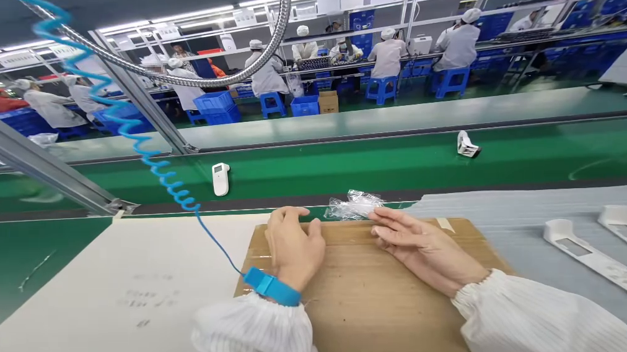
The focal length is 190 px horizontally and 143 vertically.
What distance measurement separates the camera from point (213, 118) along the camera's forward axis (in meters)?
3.166

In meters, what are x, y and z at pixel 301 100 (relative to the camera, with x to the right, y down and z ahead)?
(-0.184, -1.548, 2.943)

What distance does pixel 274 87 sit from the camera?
10.249 feet

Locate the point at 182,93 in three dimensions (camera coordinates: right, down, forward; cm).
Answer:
(-246.4, -204.4, 340.7)

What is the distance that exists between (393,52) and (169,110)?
5.656 m

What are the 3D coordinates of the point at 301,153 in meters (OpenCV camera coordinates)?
(-0.039, -0.095, 0.621)

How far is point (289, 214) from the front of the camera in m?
0.300

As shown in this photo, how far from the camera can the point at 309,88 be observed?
407.3 centimetres

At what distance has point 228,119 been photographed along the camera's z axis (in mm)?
3280

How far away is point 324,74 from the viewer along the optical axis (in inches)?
171.32

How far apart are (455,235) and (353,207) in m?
0.160

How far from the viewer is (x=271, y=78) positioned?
9.730 ft

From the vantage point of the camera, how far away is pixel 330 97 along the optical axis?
9.569 ft

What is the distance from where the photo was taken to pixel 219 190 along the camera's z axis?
47.2 centimetres
